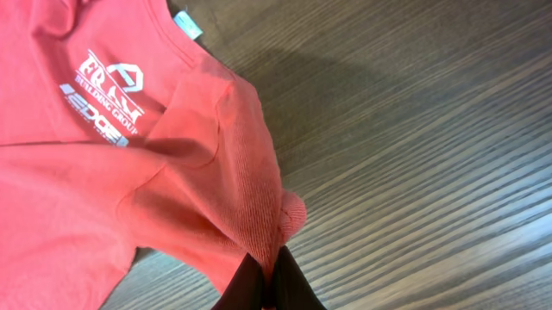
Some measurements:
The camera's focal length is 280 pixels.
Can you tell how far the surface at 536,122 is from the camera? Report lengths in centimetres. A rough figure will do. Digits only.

22

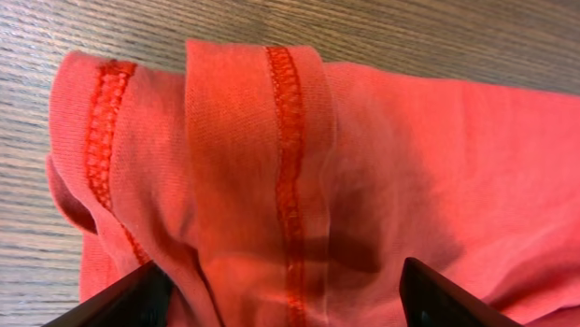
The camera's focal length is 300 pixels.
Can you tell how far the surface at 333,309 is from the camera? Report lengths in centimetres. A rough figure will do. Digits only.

12

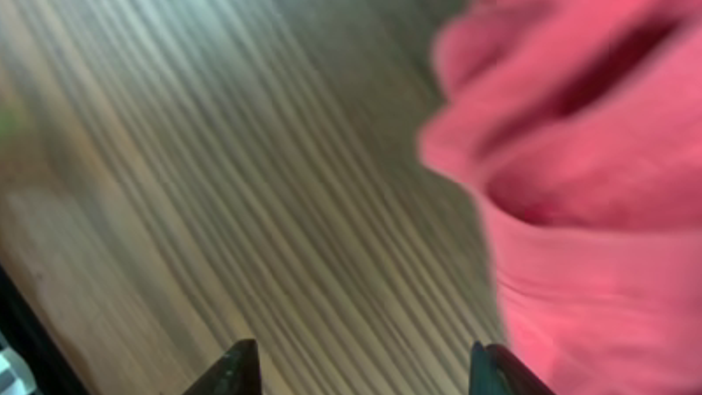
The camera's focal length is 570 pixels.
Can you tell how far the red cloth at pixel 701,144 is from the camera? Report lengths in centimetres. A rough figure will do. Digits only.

14

